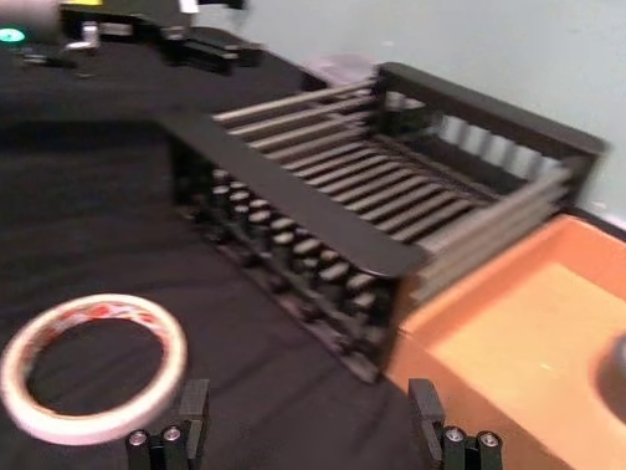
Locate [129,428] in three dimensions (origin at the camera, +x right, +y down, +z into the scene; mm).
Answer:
(-89, 94, 231)

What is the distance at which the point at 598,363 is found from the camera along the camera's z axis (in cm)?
30.5

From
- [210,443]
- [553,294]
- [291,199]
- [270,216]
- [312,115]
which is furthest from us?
[312,115]

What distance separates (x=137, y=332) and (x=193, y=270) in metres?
0.066

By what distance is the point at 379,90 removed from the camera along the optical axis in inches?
18.80

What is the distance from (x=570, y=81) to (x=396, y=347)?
1.084 ft

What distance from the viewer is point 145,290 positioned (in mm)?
315

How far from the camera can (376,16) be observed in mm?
611

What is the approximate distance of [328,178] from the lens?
43.7cm

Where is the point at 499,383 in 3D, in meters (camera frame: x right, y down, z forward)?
(0.108, 0.086, 0.284)

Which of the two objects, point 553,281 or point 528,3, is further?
point 528,3

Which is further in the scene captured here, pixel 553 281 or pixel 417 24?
pixel 417 24

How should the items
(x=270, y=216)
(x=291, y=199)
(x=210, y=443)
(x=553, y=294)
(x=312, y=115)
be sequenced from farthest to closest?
(x=312, y=115), (x=553, y=294), (x=270, y=216), (x=291, y=199), (x=210, y=443)

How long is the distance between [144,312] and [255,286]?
2.95 inches

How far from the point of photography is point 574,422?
26.8cm

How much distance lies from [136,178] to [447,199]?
10.83 inches

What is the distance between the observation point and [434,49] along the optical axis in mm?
558

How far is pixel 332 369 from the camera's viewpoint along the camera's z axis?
0.917 feet

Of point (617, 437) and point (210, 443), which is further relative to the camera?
point (617, 437)

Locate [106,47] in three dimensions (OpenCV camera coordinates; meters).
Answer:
(-0.313, -0.283, 0.729)

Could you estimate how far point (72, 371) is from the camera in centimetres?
25.7

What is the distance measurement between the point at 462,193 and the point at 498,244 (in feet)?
0.406

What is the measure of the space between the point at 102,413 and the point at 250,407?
74mm
